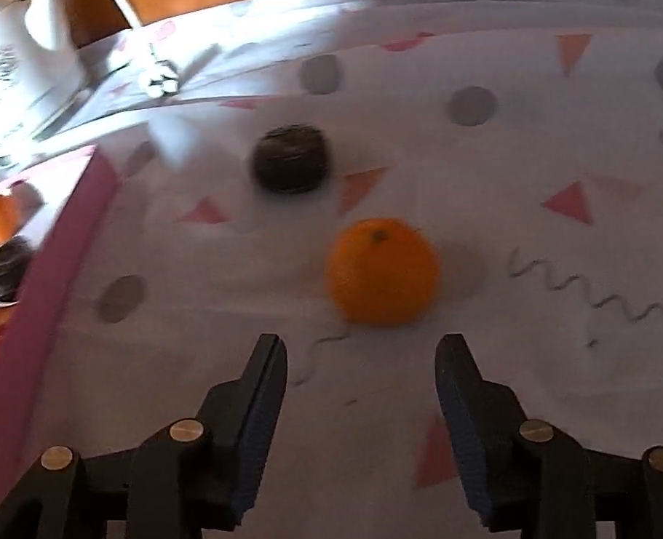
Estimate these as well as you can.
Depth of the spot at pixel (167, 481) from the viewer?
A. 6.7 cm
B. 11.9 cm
A
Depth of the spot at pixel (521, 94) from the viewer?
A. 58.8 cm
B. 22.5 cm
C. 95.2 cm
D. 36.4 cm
B
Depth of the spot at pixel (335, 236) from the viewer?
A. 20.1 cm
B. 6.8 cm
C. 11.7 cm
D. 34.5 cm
A
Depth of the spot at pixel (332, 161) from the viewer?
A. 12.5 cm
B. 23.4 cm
B
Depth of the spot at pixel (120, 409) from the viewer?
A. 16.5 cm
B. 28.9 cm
A
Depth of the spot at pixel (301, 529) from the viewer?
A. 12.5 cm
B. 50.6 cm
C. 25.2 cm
A
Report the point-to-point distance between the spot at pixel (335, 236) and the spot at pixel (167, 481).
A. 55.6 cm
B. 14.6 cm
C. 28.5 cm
B
